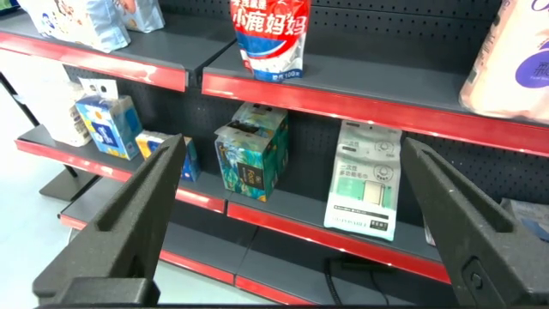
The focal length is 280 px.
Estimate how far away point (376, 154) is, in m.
0.74
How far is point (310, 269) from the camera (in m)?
0.97
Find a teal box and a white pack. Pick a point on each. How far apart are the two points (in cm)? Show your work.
Teal box: at (109, 115), depth ≈ 76.7 cm
White pack: at (363, 197), depth ≈ 70.2 cm
Difference in the image plane ≈ 71.1 cm
Depth difference = 76.7 − 70.2 = 6.5 cm
Distance = √(difference in the image plane² + depth difference²) = √(71.1² + 6.5²) = 71.4 cm
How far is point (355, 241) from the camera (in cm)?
67.9
